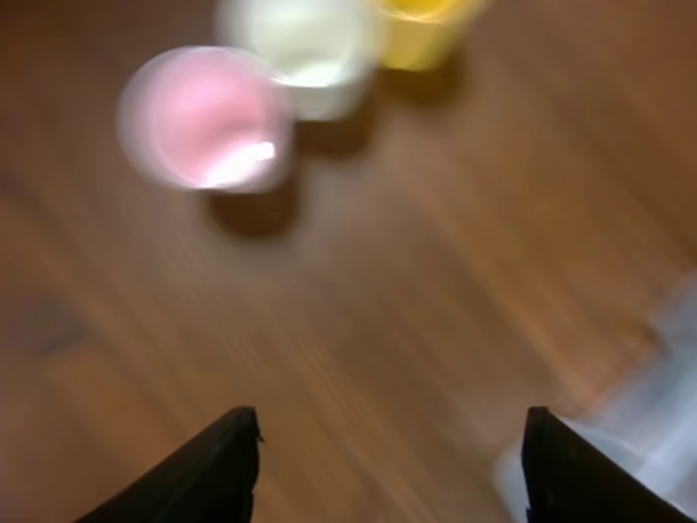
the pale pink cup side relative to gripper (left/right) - Left.
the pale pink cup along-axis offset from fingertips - 238 mm.
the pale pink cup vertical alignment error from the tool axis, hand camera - 28 mm up.
